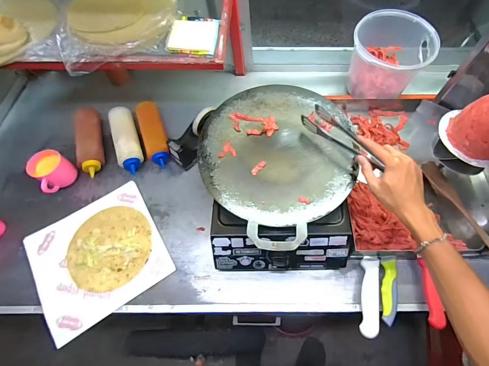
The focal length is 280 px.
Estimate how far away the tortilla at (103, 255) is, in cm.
62.7
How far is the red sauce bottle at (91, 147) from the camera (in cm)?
73.6
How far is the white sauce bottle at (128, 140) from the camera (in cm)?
75.0
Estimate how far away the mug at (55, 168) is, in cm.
68.3
